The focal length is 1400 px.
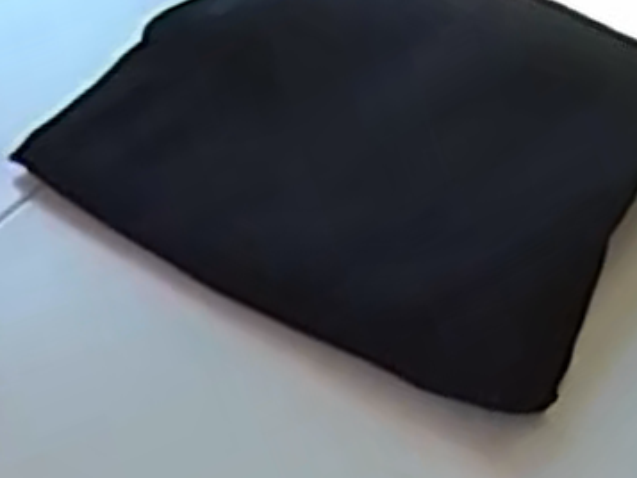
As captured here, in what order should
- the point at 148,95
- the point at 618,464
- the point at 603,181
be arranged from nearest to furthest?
1. the point at 618,464
2. the point at 603,181
3. the point at 148,95

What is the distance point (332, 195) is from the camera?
2.313 ft

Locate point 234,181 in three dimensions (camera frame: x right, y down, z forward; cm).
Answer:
(-4.3, -2.9, 71.8)

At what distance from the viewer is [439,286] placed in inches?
25.21

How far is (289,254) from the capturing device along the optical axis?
68.7cm

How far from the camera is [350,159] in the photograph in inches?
28.12

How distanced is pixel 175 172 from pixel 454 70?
158 millimetres

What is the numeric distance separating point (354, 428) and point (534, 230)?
12.7cm

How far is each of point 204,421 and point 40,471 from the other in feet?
0.26

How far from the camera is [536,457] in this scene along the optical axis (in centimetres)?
63.6

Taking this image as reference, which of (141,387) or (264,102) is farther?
(264,102)

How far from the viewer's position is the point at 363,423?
0.64 meters

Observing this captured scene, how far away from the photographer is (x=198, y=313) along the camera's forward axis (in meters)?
0.68

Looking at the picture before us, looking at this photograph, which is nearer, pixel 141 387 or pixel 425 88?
pixel 141 387

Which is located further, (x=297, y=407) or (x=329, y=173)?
(x=329, y=173)

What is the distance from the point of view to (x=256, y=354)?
661 millimetres

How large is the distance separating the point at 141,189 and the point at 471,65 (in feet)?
0.62

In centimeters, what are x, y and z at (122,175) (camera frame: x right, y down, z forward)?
(-10.1, -3.2, 72.7)

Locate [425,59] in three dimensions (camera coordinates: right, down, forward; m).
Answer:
(0.058, -0.097, 0.766)

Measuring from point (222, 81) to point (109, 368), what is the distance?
0.611 ft

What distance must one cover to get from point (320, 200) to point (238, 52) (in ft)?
0.42

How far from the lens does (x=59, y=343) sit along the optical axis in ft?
2.21

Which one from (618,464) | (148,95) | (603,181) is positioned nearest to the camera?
(618,464)
